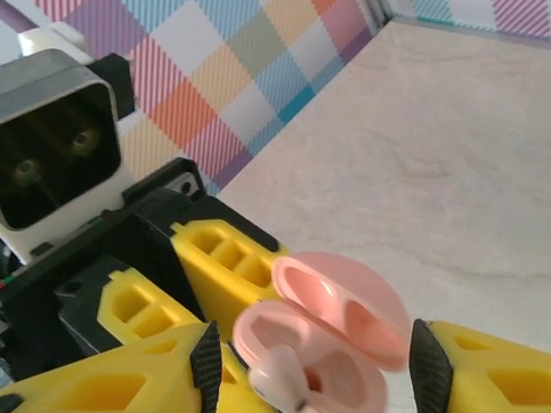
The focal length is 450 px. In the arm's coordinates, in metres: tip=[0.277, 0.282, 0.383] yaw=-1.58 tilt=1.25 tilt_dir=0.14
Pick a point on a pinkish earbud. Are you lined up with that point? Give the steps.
Pinkish earbud: pixel (278, 379)
Spot straight below the gripper: (374, 398)
Gap right in the picture ≈ -0.021 m
Gap up in the picture ≈ 0.003 m
Picture right, in the arm's axes = (cos(yaw), sin(yaw)) = (cos(-1.58), sin(-1.58)) = (-0.009, -1.000)
Picture up, in the arm's axes = (-sin(yaw), cos(yaw)) = (1.000, -0.009)
Move = gap right × picture right + gap up × picture up = -0.021 × (-0.009, -1.000) + 0.003 × (1.000, -0.009) = (0.003, 0.021) m
Target = tip + move = (0.277, 0.282) + (0.003, 0.021) = (0.280, 0.303) m
Distance to move = √(0.003² + 0.021²) = 0.021 m
Lined up (within 0.02 m)? 0.021 ≥ 0.02, so no
